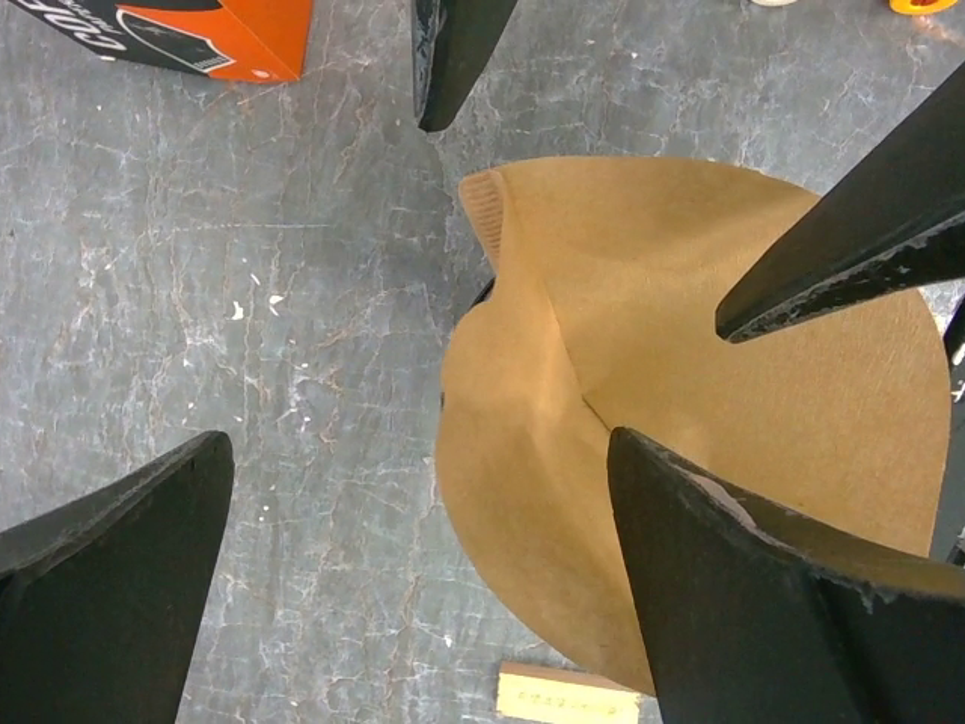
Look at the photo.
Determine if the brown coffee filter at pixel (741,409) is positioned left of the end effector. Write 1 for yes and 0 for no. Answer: 0
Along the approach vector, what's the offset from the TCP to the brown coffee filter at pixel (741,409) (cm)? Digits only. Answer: 1.1
